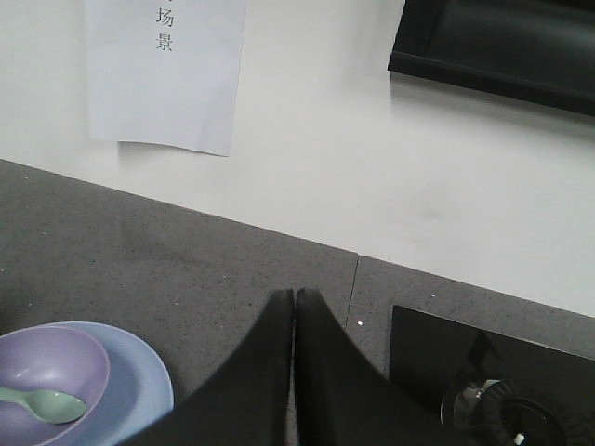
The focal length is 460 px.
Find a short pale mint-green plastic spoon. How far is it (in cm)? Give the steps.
Pixel: (50, 406)
Opposite edges: (41, 420), (43, 389)
Size in the image = √((43 - 41)² + (420 - 389)²) = 31 px
Physical size ≈ 3.0 cm
Distance from the camera = focal length · physical size / size in the image = 460 · 3.0 / 31 = 44.5 cm
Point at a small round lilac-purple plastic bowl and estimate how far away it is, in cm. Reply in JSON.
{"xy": [57, 358], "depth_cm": 48.3}
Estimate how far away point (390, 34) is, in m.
0.599
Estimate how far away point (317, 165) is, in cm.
70.3
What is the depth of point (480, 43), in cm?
53.0
